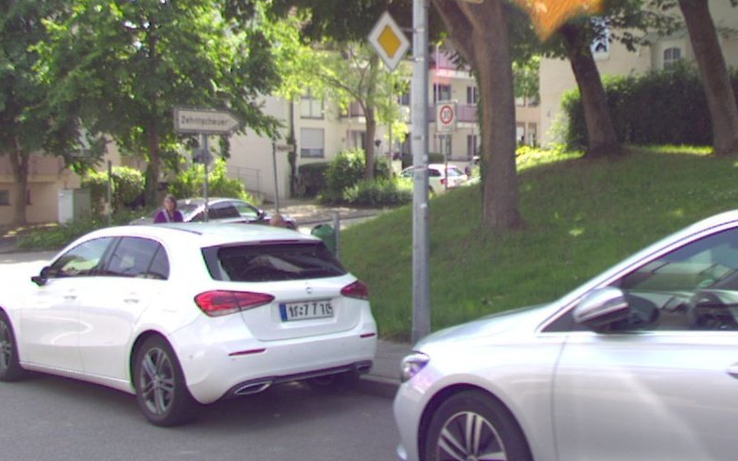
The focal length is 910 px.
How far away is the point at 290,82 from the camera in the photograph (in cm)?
3702

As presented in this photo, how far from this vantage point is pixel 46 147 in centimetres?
3197

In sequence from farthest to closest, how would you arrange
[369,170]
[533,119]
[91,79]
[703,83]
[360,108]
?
1. [533,119]
2. [360,108]
3. [369,170]
4. [91,79]
5. [703,83]

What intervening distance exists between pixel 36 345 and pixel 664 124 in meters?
16.7

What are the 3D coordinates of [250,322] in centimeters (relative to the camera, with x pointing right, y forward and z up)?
(-80, 636, -61)

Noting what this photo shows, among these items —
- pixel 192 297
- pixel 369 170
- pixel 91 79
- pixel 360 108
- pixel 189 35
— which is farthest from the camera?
pixel 360 108

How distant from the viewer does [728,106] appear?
16.7 m

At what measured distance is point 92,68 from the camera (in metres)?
29.8

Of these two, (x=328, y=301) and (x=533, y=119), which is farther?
(x=533, y=119)

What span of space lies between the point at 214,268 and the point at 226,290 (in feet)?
1.23

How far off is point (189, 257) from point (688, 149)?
1656 cm

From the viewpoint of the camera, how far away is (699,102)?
66.7ft

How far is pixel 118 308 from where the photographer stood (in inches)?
273

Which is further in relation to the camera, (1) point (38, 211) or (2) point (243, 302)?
(1) point (38, 211)

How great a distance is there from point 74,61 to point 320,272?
2537cm

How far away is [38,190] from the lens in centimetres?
3969

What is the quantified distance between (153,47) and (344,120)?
1418 cm

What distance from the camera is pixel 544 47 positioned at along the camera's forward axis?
18.4 meters

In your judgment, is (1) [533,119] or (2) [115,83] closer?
(2) [115,83]

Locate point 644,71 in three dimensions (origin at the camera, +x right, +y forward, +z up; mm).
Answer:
(7730, 25070, 4323)

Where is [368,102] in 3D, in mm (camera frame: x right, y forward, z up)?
(6, 37575, 5123)

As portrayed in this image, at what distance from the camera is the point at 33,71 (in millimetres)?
32318

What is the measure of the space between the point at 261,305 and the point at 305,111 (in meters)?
38.3
